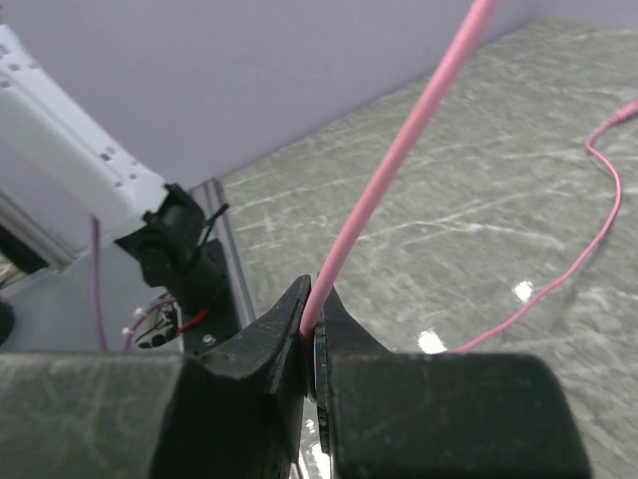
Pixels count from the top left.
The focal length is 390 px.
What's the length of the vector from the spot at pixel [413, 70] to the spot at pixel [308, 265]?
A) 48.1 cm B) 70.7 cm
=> A)
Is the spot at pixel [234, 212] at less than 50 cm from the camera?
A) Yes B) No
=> B)
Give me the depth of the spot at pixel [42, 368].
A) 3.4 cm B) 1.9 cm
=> A)
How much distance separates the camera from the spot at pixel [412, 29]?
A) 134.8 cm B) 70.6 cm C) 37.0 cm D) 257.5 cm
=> B)
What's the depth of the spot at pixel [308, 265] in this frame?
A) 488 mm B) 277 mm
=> A)
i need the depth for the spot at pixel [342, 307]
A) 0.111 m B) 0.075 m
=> A)
